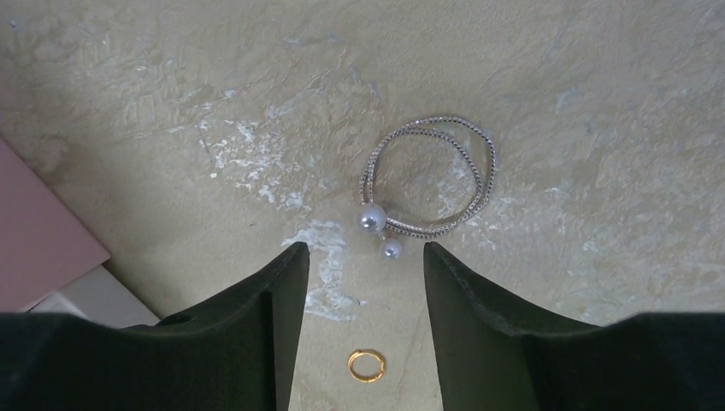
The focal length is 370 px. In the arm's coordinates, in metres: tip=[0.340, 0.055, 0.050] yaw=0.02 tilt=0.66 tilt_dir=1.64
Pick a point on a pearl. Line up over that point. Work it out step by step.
Pearl: at (371, 213)
Spot straight below the gripper: (369, 226)
Offset right in the image ≈ 0.001 m
Offset up in the image ≈ 0.006 m
Image right, in the arm's axes = (cos(yaw), sin(yaw)) = (cos(0.02), sin(0.02)) = (1.000, 0.020)
Image up, in the arm's axes = (-sin(yaw), cos(yaw)) = (-0.020, 1.000)
Move = offset right · image right + offset up · image up = 0.001 · (1.000, 0.020) + 0.006 · (-0.020, 1.000) = (0.001, 0.006) m
Target = tip + move = (0.340, 0.055) + (0.001, 0.006) = (0.341, 0.061) m
Distance to move = √(0.001² + 0.006²) = 0.006 m
Lined up before moving (within 0.02 m)? 0.006 < 0.02, so yes
